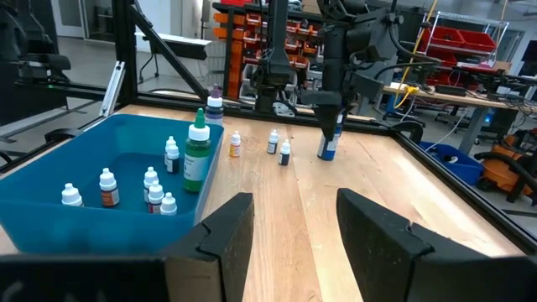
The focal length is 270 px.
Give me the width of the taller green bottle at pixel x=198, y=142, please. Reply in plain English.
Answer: A grasp on the taller green bottle at pixel x=198, y=142 requires a jaw opening of about 2.9 cm.
